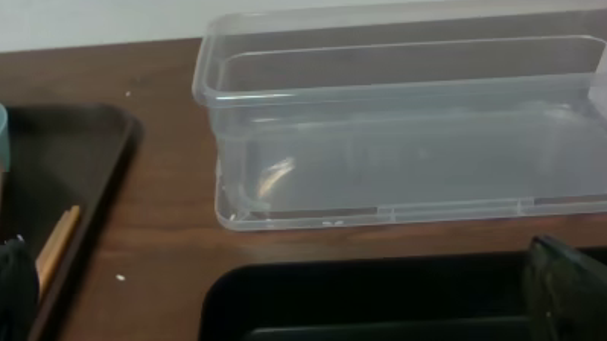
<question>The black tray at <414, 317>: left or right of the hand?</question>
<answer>My answer: right.</answer>
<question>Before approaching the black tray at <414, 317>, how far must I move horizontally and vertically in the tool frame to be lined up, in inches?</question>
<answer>Move 3.0 in right and 5.5 in down.</answer>
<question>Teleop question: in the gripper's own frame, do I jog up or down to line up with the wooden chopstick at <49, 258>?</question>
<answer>Move down.</answer>
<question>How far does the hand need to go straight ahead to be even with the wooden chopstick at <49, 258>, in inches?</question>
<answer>Roughly 6.6 in.</answer>
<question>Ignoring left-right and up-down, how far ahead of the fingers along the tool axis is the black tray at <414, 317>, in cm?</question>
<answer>That'd be 11.9 cm.</answer>
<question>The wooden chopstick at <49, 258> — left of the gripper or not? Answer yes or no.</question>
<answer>yes</answer>
